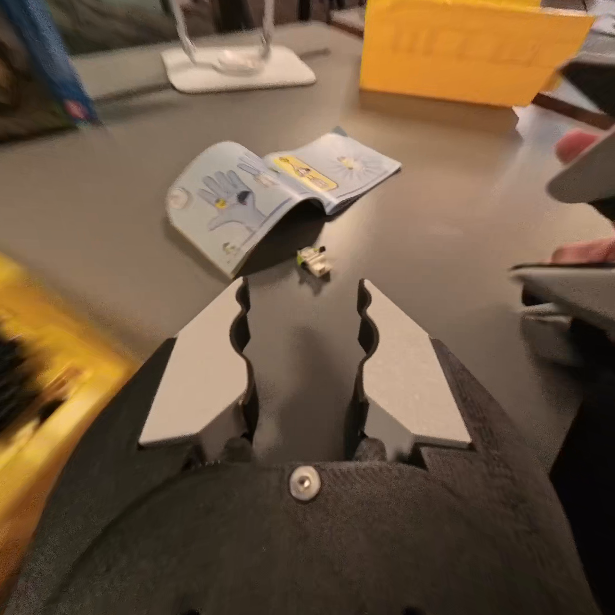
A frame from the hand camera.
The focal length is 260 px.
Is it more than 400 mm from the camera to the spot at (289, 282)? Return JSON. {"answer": false}
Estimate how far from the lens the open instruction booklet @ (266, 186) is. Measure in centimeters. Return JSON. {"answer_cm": 20.8}
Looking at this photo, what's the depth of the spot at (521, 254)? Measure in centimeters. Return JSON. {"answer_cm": 24.0}
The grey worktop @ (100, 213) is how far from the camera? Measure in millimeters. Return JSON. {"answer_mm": 233}
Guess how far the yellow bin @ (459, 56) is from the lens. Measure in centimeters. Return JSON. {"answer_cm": 36.5}
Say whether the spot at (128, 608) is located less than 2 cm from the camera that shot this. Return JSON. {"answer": false}
